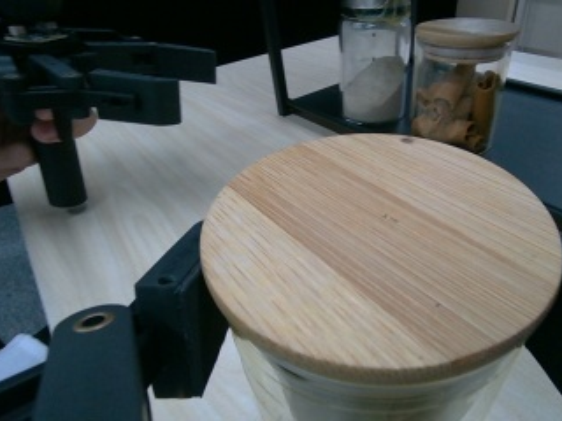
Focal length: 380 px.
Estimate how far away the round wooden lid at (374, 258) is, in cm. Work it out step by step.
True size ≈ 6.5 cm
Opposite edges: (202, 258), (561, 258)
Apparent size = 561 − 202 = 359 px
Depth = focal length × true size ÷ apparent size = 380 × 6.5 ÷ 359 = 6.9 cm
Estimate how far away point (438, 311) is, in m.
0.060
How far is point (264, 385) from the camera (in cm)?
7.0
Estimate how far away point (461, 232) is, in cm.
7.4
